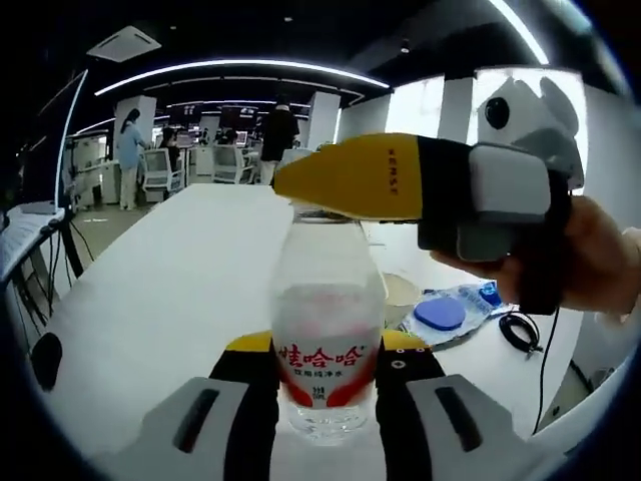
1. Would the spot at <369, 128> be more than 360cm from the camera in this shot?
yes
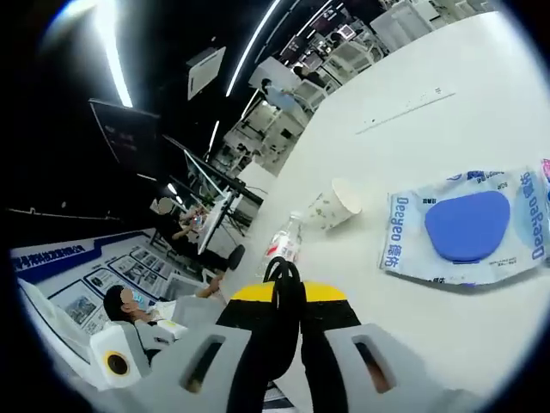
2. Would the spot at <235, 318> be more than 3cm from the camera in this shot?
yes
